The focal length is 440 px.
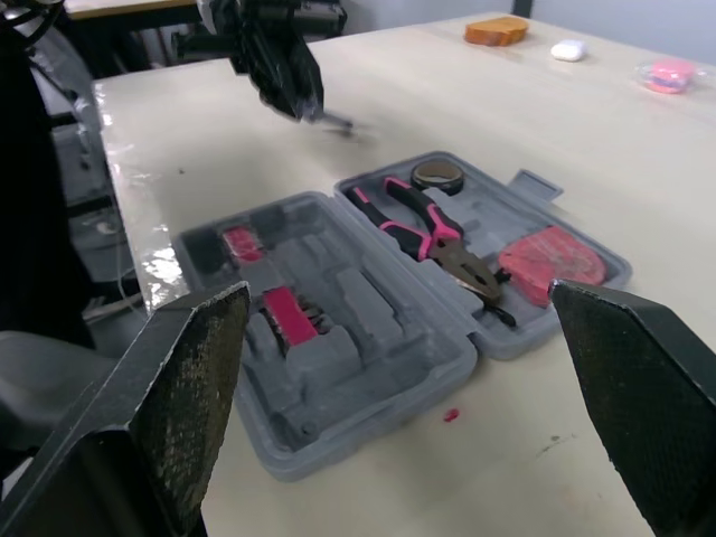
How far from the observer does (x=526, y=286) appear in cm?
26.8

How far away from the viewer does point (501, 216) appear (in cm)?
33.7

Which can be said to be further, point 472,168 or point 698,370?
point 472,168

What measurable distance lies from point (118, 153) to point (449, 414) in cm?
44.8

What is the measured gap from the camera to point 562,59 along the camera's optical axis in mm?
676

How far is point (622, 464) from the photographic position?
0.076 meters

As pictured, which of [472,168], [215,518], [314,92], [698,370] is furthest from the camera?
[472,168]

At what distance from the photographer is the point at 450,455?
0.688ft

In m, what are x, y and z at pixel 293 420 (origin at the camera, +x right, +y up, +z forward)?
(-0.032, -0.076, 0.216)

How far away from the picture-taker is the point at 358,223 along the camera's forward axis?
32.0 cm

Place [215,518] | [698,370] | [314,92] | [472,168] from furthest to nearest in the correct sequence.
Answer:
[472,168] → [314,92] → [215,518] → [698,370]

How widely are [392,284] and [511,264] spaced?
0.077 meters

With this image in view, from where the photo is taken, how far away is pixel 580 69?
2.115 ft

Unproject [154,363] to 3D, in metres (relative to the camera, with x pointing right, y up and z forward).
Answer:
(-0.029, -0.014, 0.062)

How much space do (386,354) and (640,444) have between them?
17.7cm

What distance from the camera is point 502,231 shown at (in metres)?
0.317

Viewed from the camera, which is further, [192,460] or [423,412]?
[423,412]

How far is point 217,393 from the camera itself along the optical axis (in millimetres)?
79

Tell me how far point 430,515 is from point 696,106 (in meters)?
0.590

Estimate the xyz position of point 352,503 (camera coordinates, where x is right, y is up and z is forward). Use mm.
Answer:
(-2, -106, 194)

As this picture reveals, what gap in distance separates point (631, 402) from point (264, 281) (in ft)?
0.761

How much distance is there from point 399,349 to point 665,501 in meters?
0.182

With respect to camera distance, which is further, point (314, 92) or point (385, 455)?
point (314, 92)
